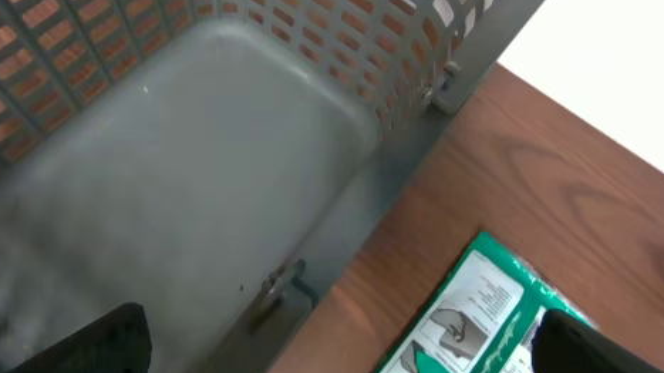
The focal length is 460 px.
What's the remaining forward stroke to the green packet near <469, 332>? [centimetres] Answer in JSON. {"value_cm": 23.4}
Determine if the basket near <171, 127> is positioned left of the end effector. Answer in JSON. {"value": true}
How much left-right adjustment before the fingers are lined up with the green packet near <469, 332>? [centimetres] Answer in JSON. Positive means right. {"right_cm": 11.2}
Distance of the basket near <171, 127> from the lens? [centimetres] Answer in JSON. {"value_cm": 42.6}
